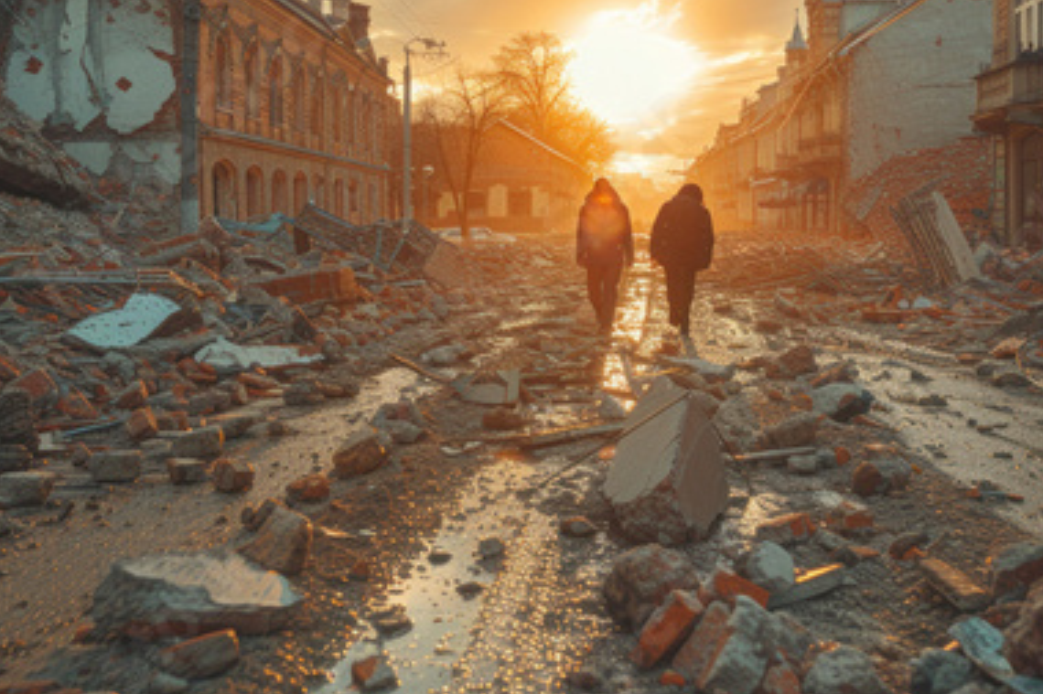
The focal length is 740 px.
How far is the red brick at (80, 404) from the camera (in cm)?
562.1
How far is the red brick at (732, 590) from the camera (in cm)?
266.0
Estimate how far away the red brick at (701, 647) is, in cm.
239.5
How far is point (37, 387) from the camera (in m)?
5.40
